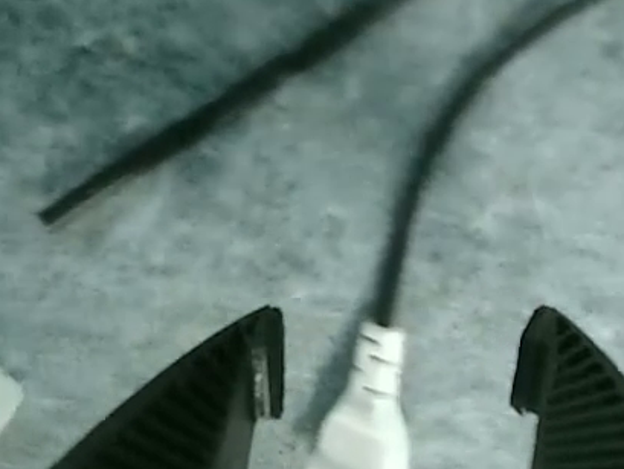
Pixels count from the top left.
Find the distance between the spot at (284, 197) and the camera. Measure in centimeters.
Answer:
That's 14.5 cm.
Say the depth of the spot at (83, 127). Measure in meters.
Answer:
Roughly 0.141 m from the viewpoint.
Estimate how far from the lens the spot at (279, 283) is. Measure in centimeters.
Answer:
Somewhere near 15.0 cm.
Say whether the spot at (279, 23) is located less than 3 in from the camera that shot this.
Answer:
No
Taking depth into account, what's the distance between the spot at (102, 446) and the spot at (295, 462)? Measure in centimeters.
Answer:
About 8.1 cm, straight-line.
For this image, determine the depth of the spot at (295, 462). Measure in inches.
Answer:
Estimated at 6.4 in.
